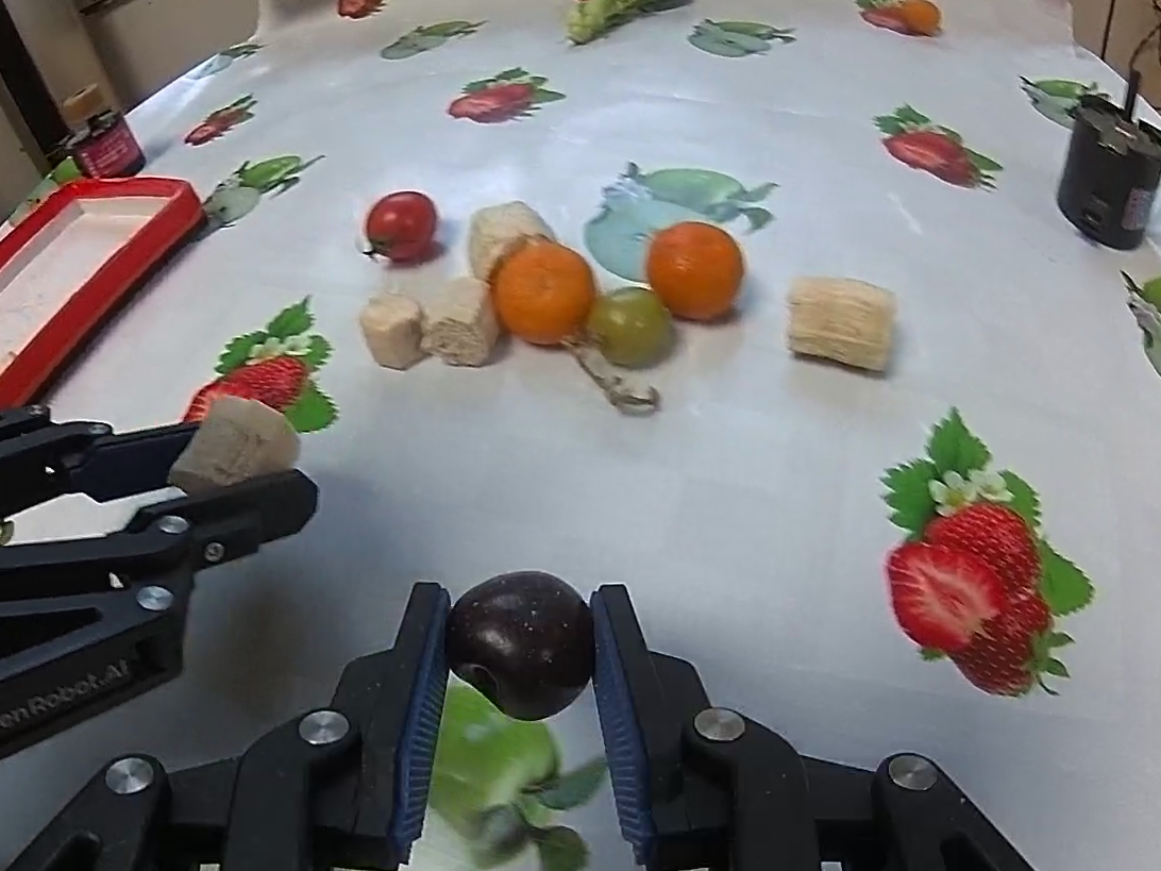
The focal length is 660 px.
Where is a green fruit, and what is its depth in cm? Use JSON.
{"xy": [631, 323], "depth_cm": 21.0}
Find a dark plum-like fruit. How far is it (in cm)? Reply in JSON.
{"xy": [518, 640], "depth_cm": 11.0}
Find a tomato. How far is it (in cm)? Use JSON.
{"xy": [400, 228], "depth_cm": 26.5}
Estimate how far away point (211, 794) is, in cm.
6.8
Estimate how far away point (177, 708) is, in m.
0.172
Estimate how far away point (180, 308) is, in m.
0.302
